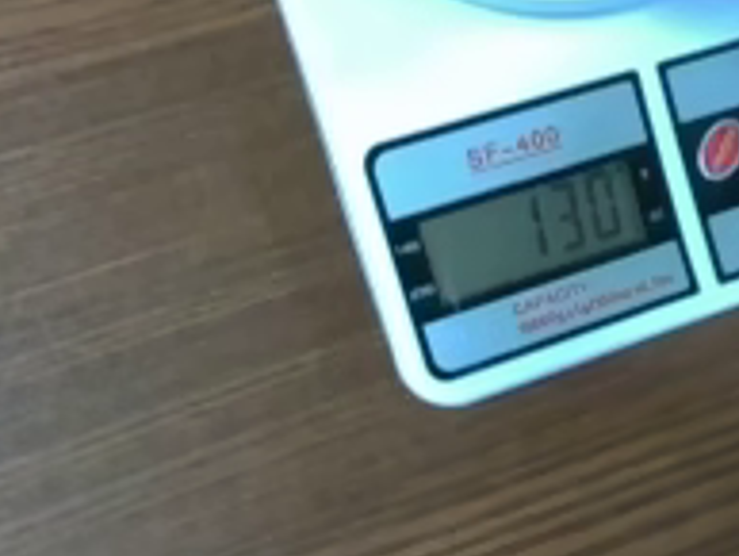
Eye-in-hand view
The display near 534,231 — depth in cm? Return JSON. Answer: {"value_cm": 29.0}
Pixel 55,128: more than 16 cm from the lens or not? Return JSON. Answer: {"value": true}
Estimate, in the real 3D scene, the distance from pixel 694,258 to the display near 534,231. Use cm. Return JSON. Answer: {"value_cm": 4.0}
How far is pixel 281,366 from pixel 652,105 in cm? Return JSON. Answer: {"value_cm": 10.6}
If you stretched a string from pixel 55,128 straight to pixel 5,358, how long would it be in cm? Return JSON. Answer: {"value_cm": 5.2}
